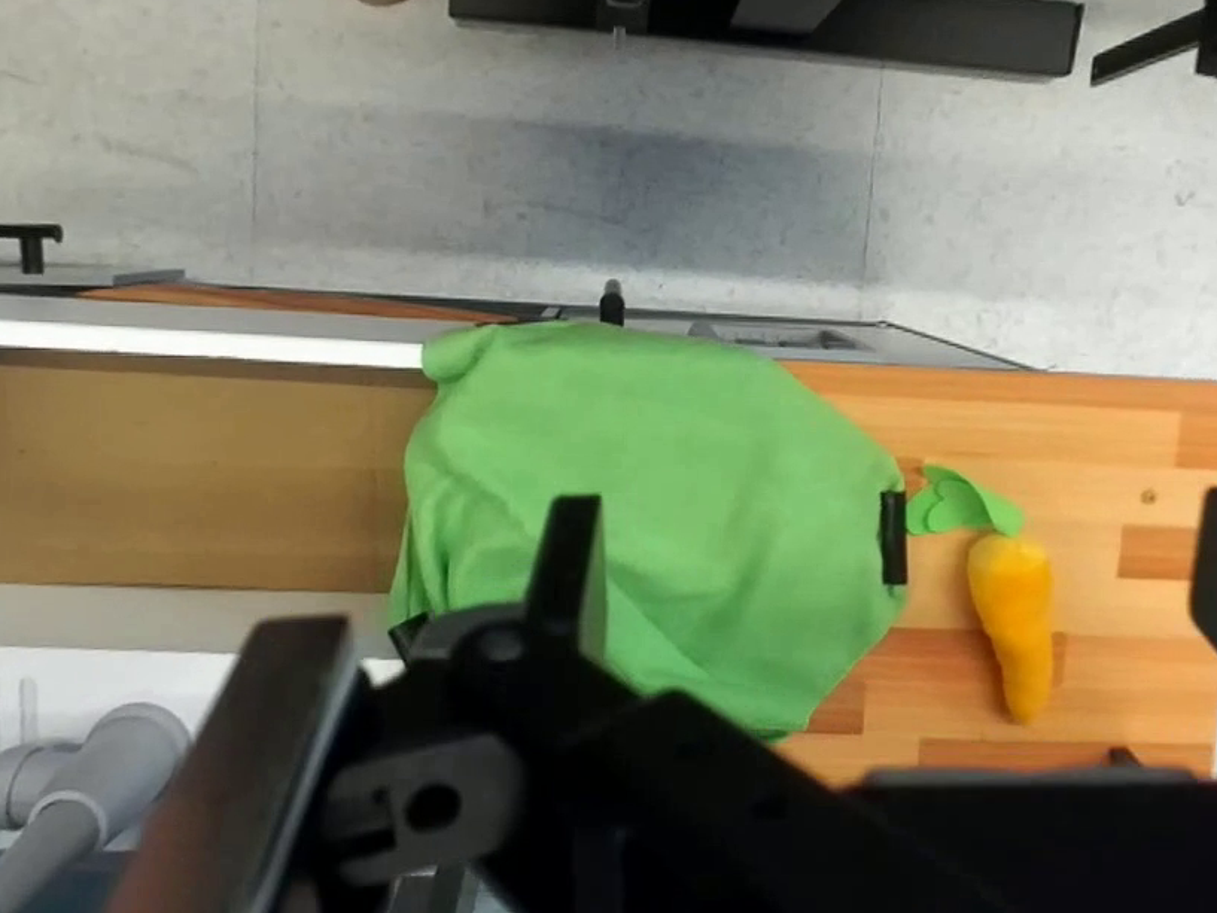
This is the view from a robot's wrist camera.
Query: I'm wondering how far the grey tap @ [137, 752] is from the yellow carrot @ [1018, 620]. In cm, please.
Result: That's roughly 44.2 cm.
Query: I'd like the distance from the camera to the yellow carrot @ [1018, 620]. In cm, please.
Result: Depth: 54.2 cm.
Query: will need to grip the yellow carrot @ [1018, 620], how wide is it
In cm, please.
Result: I'd estimate 3.5 cm.
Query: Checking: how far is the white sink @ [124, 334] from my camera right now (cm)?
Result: That's 54.8 cm.
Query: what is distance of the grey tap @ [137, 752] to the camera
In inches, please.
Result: 21.4 in from the camera.
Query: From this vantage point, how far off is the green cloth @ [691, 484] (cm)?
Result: Approximately 55.6 cm.
